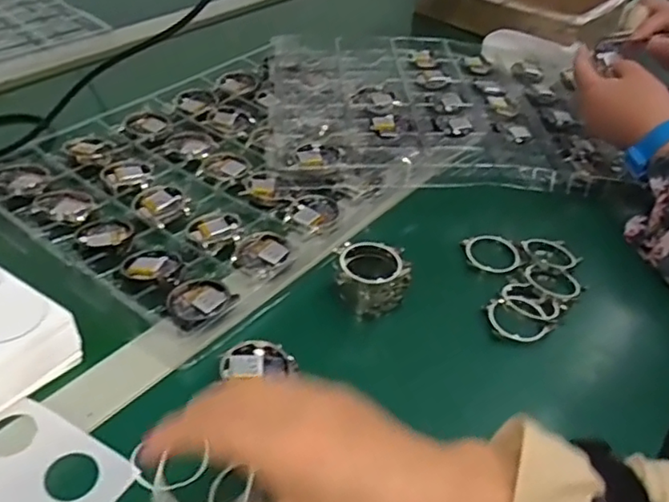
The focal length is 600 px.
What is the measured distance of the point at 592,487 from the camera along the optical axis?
264 mm

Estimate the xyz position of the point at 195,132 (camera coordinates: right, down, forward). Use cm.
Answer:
(-14.3, -12.3, 63.5)

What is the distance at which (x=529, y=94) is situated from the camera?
73.1 centimetres

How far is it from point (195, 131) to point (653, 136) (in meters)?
0.446

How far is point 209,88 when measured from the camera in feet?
2.299

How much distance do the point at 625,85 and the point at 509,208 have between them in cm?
16.6

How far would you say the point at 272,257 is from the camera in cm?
48.9

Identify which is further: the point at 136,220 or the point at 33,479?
the point at 136,220

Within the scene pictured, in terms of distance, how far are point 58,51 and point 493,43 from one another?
557 millimetres

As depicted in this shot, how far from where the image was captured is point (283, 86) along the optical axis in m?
0.685

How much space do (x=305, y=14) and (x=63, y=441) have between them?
3.610ft

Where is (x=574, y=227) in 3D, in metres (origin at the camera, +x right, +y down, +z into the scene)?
(0.230, -0.023, 0.565)

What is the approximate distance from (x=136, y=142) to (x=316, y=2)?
2.583 feet

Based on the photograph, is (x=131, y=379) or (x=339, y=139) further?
(x=339, y=139)

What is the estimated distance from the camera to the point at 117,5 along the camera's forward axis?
1.126 meters

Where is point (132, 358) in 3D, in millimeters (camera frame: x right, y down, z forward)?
(-135, 72, 413)

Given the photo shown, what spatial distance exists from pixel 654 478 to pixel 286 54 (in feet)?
2.033

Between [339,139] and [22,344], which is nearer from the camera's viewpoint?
[22,344]

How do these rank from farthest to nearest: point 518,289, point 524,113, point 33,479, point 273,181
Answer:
point 524,113 → point 273,181 → point 518,289 → point 33,479

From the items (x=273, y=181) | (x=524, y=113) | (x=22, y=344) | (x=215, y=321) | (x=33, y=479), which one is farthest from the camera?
(x=524, y=113)

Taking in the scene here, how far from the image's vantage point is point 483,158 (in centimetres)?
60.3

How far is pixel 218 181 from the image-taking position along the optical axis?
22.59 inches

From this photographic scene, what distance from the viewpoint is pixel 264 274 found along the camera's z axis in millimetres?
473
